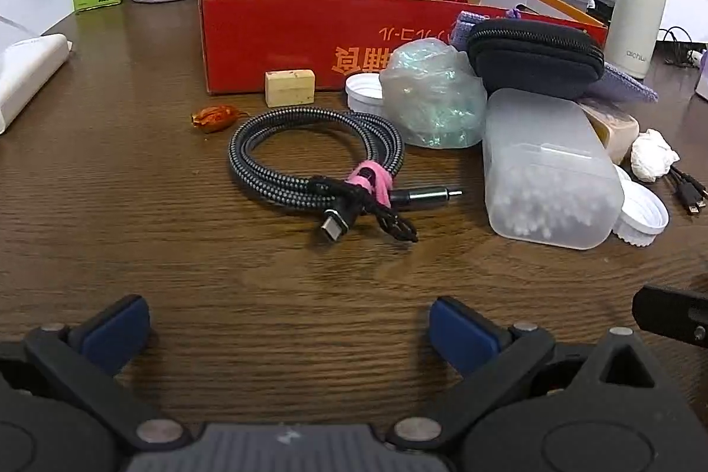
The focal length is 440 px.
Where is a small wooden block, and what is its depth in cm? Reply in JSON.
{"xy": [290, 88], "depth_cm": 27.6}
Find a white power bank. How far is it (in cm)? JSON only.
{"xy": [4, 81], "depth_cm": 27.1}
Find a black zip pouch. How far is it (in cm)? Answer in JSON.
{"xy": [537, 51], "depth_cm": 16.9}
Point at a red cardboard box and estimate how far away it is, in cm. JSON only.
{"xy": [294, 33], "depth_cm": 26.8}
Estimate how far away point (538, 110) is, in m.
0.20
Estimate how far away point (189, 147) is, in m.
0.24
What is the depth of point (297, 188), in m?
0.19
